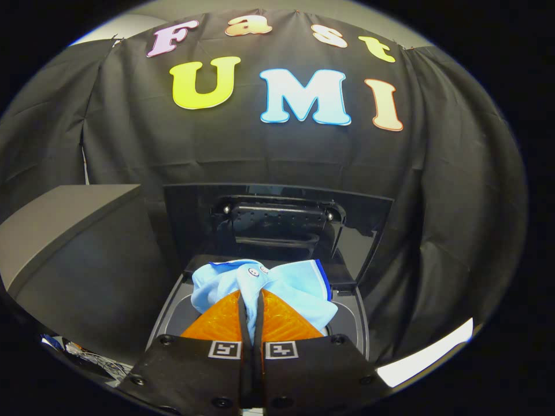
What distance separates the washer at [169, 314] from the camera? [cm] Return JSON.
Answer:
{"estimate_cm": 23.6}
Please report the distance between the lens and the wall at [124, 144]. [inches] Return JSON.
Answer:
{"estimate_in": 23.4}
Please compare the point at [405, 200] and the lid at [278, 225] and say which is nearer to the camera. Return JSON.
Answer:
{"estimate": "lid at [278, 225]"}
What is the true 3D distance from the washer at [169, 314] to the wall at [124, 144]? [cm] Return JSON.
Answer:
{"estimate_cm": 82.8}
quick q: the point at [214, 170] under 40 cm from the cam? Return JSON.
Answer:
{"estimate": false}
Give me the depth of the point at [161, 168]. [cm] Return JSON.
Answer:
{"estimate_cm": 70.3}
